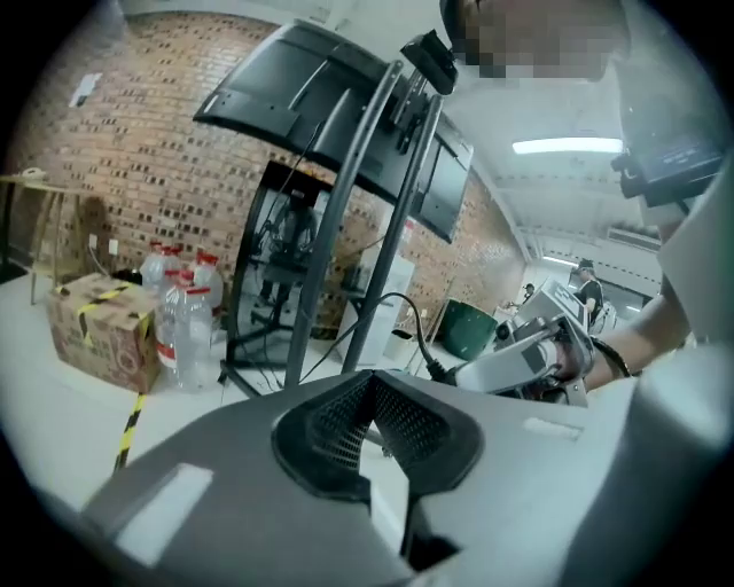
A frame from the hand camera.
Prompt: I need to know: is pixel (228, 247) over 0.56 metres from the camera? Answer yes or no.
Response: yes

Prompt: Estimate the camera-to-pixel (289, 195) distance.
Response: ~0.69 metres

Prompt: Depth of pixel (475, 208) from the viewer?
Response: ~2.00 metres

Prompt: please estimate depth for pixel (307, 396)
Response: ~0.07 metres

